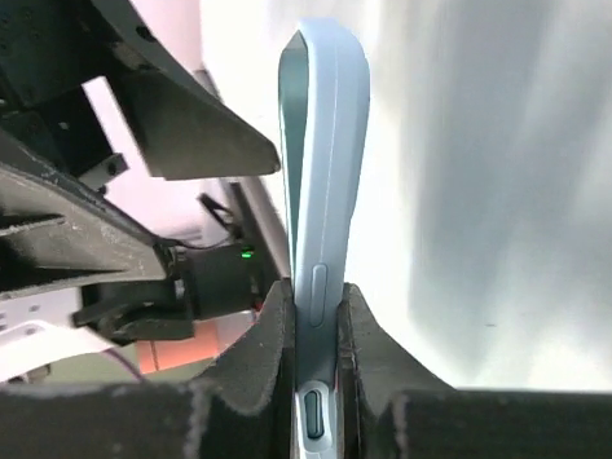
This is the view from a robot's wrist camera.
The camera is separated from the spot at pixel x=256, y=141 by 21 cm.
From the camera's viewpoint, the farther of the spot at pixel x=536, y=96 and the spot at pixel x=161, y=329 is the spot at pixel x=161, y=329.
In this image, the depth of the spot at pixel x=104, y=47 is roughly 22 cm.
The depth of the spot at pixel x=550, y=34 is 13 cm.
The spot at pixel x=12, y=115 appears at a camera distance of 20 cm.
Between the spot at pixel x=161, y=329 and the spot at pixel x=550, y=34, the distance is 37 cm.
